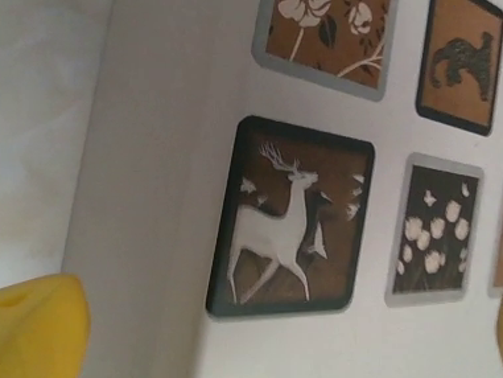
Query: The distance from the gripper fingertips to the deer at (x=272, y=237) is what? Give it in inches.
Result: Distance is 0.6 in.
